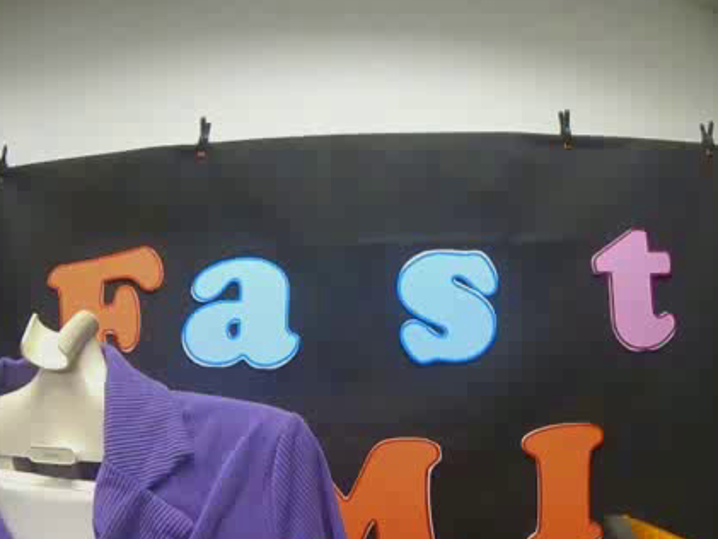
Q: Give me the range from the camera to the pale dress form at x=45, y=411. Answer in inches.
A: 16.1 inches from the camera.
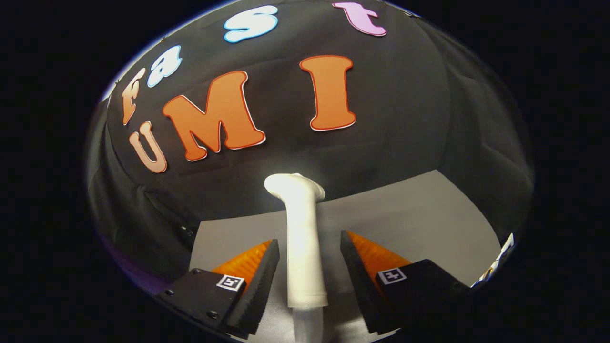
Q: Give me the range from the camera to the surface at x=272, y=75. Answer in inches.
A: 14.7 inches from the camera.
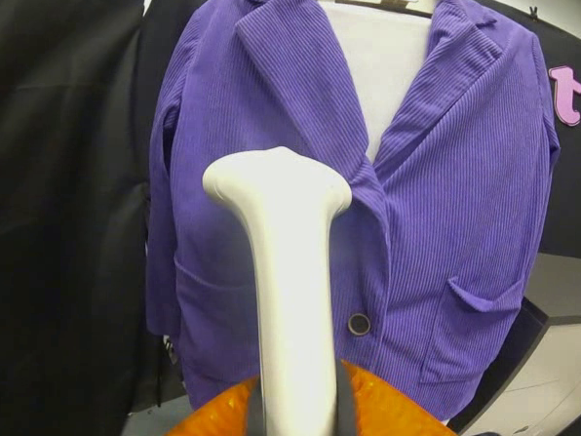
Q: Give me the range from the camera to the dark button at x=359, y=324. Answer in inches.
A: 11.3 inches from the camera.
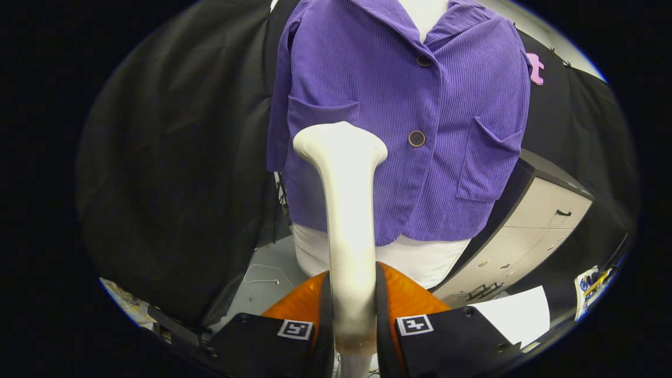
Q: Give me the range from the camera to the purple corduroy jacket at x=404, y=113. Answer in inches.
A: 9.1 inches from the camera.
